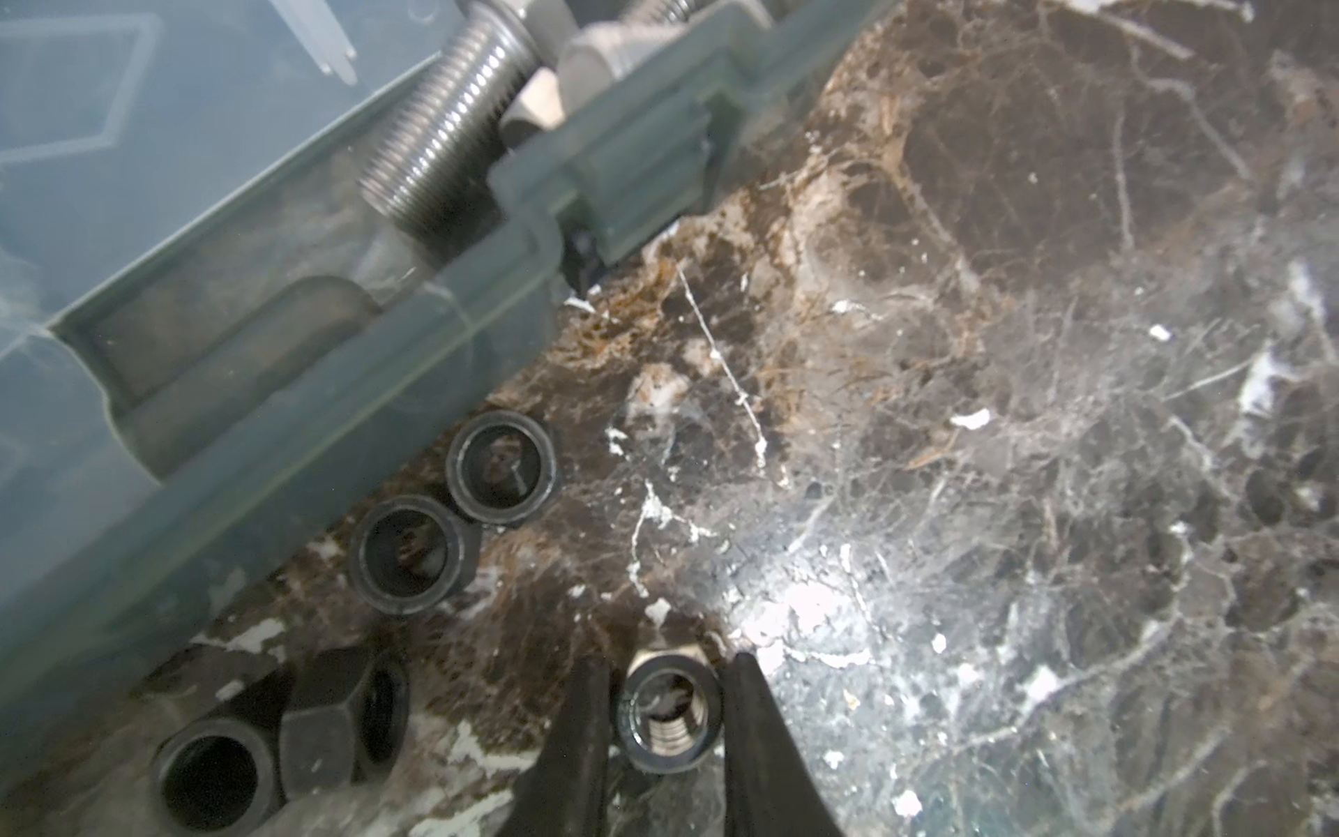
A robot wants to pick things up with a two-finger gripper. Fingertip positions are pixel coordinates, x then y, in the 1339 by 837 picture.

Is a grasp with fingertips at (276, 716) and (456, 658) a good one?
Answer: Yes

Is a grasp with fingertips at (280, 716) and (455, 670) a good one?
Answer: Yes

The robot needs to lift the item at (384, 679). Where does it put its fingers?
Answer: [[270, 711], [463, 680]]

